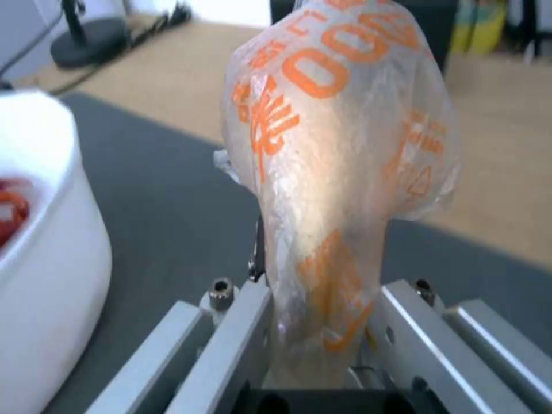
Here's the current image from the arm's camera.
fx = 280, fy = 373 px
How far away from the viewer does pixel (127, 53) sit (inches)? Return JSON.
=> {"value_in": 20.1}
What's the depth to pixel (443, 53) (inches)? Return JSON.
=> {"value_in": 12.0}
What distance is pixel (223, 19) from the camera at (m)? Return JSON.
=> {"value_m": 0.562}
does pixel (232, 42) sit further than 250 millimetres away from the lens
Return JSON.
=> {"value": true}
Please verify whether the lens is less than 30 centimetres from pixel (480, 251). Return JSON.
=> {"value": true}
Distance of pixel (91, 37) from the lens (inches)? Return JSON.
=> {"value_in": 20.5}
